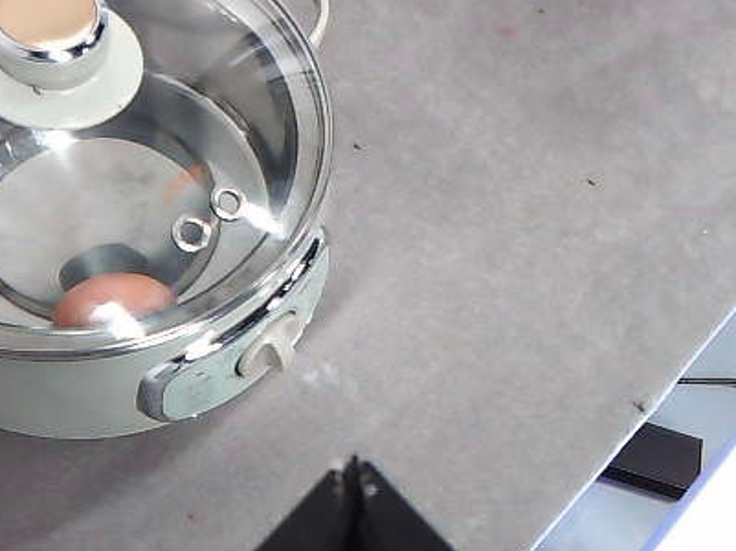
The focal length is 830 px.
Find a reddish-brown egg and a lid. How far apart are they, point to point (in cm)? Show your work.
Reddish-brown egg: at (109, 294), depth ≈ 38.1 cm
Lid: at (48, 120), depth ≈ 34.1 cm
Difference in the image plane ≈ 7.1 cm
Depth difference = 38.1 − 34.1 = 4.0 cm
Straight-line distance = √(difference in the image plane² + depth difference²) = √(7.1² + 4.0²) = 8.1 cm
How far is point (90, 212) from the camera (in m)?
0.468
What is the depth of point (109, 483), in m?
0.450
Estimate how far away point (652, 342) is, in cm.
53.9
